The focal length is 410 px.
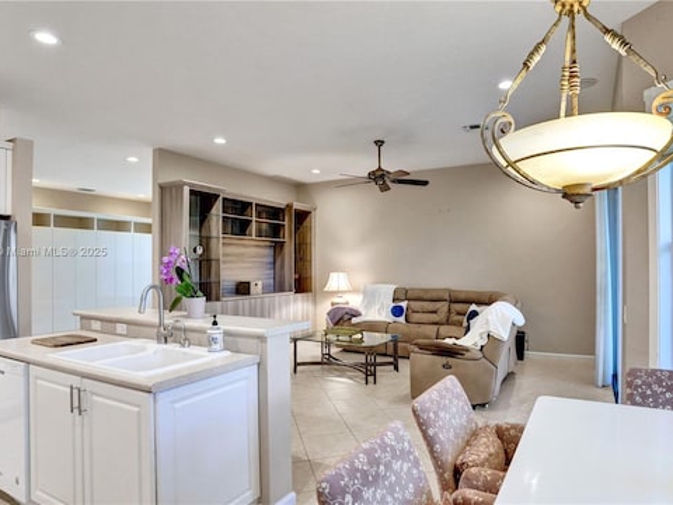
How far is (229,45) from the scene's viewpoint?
2823mm

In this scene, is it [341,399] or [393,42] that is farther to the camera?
[341,399]

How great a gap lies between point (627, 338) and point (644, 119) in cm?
190

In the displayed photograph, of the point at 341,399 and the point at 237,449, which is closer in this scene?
the point at 237,449

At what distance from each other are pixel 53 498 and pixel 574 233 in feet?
19.2

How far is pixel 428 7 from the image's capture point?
228 cm

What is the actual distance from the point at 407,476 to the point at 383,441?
0.14 metres

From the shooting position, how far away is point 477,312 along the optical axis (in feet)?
17.4

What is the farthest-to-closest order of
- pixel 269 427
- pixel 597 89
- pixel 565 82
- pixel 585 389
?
1. pixel 585 389
2. pixel 597 89
3. pixel 269 427
4. pixel 565 82

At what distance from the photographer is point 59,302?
6849mm

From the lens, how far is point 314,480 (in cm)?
266

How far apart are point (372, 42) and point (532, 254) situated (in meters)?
4.21

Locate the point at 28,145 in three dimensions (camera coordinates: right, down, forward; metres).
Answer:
(-2.77, -0.98, 4.01)

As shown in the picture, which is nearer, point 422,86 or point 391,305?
point 422,86

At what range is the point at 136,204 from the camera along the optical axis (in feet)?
30.2

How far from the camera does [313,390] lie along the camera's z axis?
4428mm

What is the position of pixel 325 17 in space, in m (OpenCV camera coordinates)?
(-0.05, -1.39, 2.43)

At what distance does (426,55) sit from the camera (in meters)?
2.82

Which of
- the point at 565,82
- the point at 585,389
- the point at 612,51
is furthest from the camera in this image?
the point at 585,389

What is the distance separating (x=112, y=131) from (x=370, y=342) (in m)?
3.74

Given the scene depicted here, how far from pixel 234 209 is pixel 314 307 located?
2.39m

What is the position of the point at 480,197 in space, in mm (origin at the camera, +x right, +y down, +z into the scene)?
(2223, -852, 6074)

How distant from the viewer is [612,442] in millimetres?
1306
